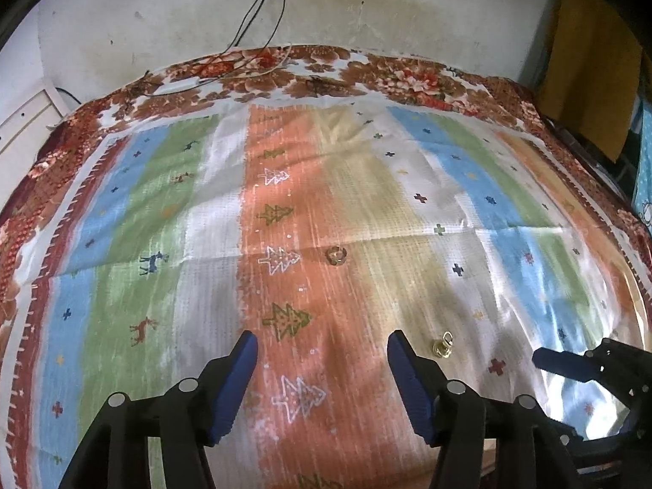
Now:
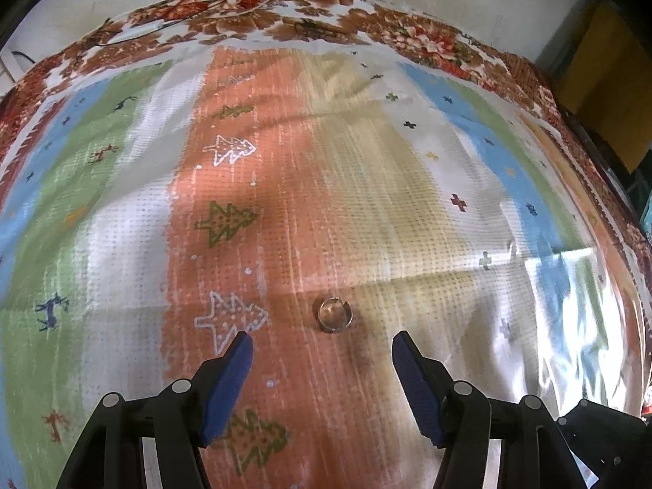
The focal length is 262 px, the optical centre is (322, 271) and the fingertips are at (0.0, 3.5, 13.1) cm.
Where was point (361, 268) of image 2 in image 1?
[352, 232]
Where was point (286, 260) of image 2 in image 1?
[310, 230]
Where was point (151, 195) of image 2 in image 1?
[228, 199]
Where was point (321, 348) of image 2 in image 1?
[330, 272]
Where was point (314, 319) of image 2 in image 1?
[326, 258]
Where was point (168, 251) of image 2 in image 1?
[241, 228]
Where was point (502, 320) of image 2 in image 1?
[455, 264]
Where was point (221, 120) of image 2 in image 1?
[265, 159]
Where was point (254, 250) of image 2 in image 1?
[291, 226]
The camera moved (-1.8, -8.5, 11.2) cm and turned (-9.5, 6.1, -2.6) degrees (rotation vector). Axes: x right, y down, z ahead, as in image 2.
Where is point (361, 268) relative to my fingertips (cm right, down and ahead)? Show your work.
In image 1: (352, 232)
Lens distortion: small
With the camera's turn undone = (352, 232) rotated by (9.5, -6.1, 2.6) degrees = (327, 187)
Shift in y = 187 − 268 = -81 px
Pixels from centre = 187 − 271 = -84 px
Depth = (focal length × move down − pixels from centre × move ahead) ÷ shift = (262 × (-8.5) − (-84) × 11.2) ÷ (-81) = (-2227 − (-940.8)) ÷ (-81) = -1286.2 ÷ (-81) = 15.9 cm
Right of the camera = (x − centre x) × depth ÷ focal length = (361 − 322) × 15.9 ÷ 262 = 2.4 cm
Down from the camera = (y − centre y) × depth ÷ focal length = (268 − 271) × 15.9 ÷ 262 = -0.2 cm
From the fingertips = (right, down, depth) − fingertips = (2.4, -0.2, 15.9) − (0.0, 3.5, 13.1) = (2.4, -3.7, 2.8) cm
Would closing now pinch that exact spot? no
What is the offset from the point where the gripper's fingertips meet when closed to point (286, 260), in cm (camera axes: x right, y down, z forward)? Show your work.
In image 1: (310, 230)
Lens distortion: small
With the camera's turn undone = (310, 230) rotated by (9.5, -6.1, 2.6) degrees = (284, 182)
Shift in y = 182 − 260 = -78 px
Pixels from centre = 182 − 271 = -89 px
Depth = (focal length × move down − pixels from centre × move ahead) ÷ shift = (262 × (-8.5) − (-89) × 11.2) ÷ (-78) = (-2227 − (-996.8)) ÷ (-78) = -1230.2 ÷ (-78) = 15.8 cm
Right of the camera = (x − centre x) × depth ÷ focal length = (286 − 322) × 15.8 ÷ 262 = -2.2 cm
Down from the camera = (y − centre y) × depth ÷ focal length = (260 − 271) × 15.8 ÷ 262 = -0.7 cm
From the fingertips = (right, down, depth) − fingertips = (-2.2, -0.7, 15.8) − (0.0, 3.5, 13.1) = (-2.2, -4.2, 2.7) cm
Would closing now pinch that exact spot? no
